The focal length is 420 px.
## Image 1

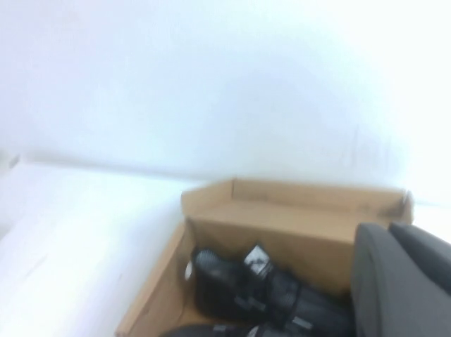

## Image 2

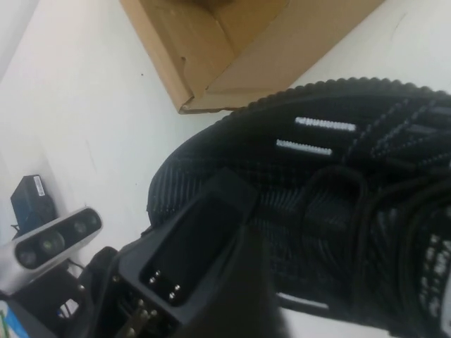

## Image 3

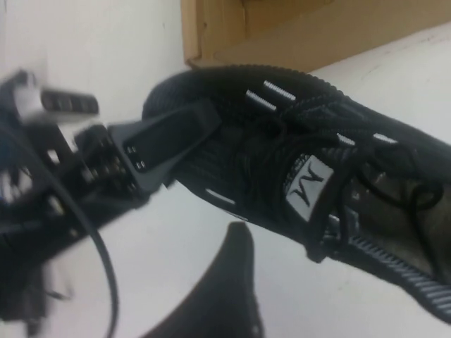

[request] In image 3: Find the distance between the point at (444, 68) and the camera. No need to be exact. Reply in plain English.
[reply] As far as I can tell, the point at (444, 68) is 43 cm from the camera.
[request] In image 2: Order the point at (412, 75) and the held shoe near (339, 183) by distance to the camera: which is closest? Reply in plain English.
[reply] Weighing the point at (412, 75) against the held shoe near (339, 183) for camera distance, the nearer is the held shoe near (339, 183).
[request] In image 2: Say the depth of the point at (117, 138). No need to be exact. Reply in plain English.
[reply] The z-distance from the camera to the point at (117, 138) is 66 cm.
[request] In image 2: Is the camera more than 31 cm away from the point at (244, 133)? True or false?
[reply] False.
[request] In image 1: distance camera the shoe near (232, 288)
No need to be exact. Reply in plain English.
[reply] Looking through the camera, the shoe near (232, 288) is about 62 cm away.
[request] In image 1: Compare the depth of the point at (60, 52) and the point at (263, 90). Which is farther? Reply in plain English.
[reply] When the point at (60, 52) and the point at (263, 90) are compared by camera distance, the farther is the point at (60, 52).
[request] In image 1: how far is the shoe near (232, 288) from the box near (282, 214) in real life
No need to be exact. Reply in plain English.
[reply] Between the box near (282, 214) and the shoe near (232, 288), the distance is 18 cm.
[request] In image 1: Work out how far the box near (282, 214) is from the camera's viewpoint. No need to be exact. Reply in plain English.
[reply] Looking through the camera, the box near (282, 214) is about 74 cm away.
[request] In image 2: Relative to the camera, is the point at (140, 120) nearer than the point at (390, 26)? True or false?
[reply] False.
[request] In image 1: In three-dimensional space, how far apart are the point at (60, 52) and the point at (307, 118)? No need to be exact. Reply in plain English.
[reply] From the point at (60, 52) to the point at (307, 118) it is 52 cm.
